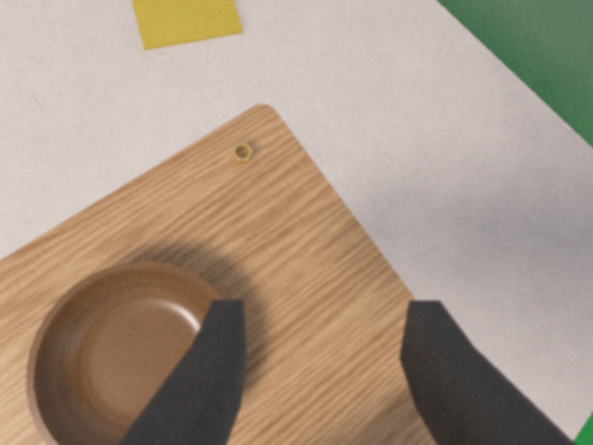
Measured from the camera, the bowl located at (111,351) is 6.8 in away.
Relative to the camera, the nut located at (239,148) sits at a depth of 8.0 in.
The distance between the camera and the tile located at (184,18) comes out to 8.3 in.
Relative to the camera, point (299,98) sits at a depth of 8.5 in.
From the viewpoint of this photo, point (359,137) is 8.6 in away.
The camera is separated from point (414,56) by 9.2 in.
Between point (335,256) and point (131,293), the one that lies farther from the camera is point (335,256).
